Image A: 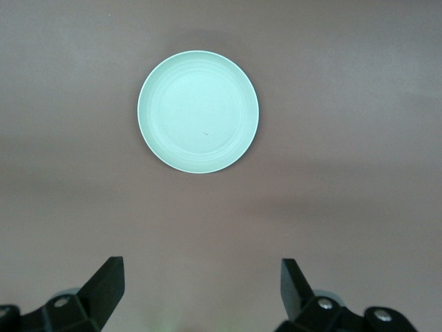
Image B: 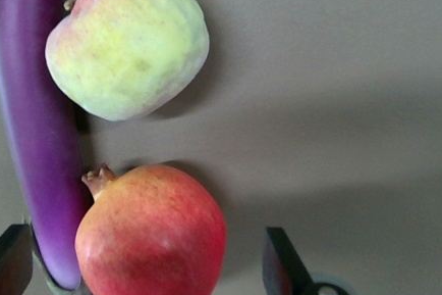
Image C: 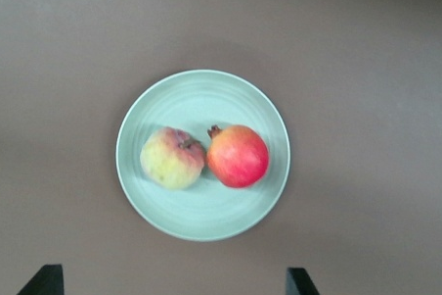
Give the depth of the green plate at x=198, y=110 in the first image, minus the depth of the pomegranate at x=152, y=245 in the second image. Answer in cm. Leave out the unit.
34.3
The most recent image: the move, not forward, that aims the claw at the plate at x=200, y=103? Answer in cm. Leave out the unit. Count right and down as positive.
[+1.1, -6.5]
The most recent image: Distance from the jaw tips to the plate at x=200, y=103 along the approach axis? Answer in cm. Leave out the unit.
34.8
